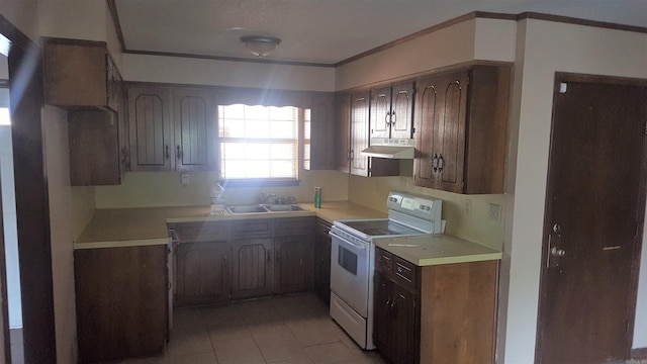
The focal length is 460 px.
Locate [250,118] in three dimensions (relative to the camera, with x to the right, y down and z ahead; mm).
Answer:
(-764, -659, 4746)

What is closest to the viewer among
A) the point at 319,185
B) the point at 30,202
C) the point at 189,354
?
the point at 30,202

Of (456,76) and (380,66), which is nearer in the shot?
(456,76)

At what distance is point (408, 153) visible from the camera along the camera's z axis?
10.9ft

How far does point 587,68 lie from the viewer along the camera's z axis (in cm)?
286

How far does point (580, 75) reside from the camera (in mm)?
2844

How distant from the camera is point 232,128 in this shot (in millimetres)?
4676

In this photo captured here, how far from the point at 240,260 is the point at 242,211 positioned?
0.52 meters

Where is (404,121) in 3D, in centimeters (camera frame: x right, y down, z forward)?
(62, -46, 347)

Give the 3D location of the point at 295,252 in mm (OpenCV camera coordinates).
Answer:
(-272, 687, 4449)

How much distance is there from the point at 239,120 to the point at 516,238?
9.67 feet

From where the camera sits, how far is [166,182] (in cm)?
455

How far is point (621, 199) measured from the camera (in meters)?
3.07

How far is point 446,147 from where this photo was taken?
300cm

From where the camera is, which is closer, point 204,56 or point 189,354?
point 189,354

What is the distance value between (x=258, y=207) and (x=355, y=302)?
1.66 m

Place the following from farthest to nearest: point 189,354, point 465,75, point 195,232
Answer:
1. point 195,232
2. point 189,354
3. point 465,75

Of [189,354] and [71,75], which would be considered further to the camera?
[189,354]

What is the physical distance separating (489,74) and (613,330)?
6.52ft

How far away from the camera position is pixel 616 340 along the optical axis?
3168 mm

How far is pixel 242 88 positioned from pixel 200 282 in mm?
1891

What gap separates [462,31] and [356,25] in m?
0.70

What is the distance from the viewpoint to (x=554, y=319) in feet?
9.84
